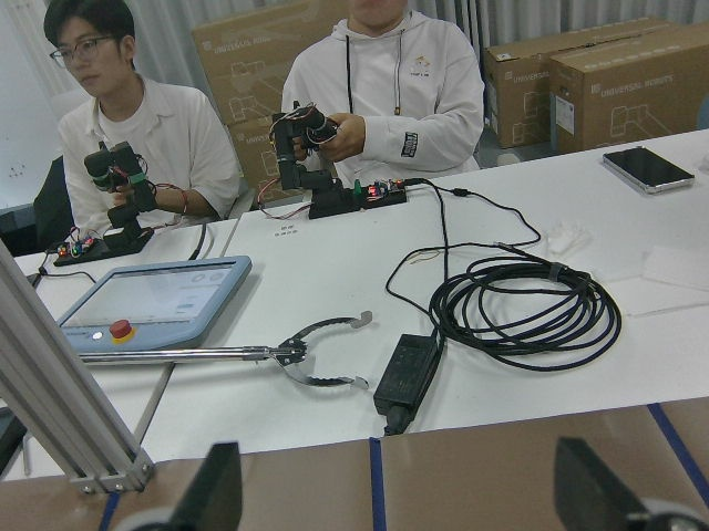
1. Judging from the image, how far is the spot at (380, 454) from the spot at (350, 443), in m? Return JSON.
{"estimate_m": 0.031}
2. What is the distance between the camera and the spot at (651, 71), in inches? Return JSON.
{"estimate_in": 87.2}
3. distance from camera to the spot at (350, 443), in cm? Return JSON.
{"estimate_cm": 45.8}
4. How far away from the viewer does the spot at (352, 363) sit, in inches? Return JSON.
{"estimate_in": 25.7}
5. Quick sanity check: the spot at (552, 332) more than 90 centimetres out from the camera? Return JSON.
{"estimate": false}
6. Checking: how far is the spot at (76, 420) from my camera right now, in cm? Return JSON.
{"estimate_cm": 41.3}
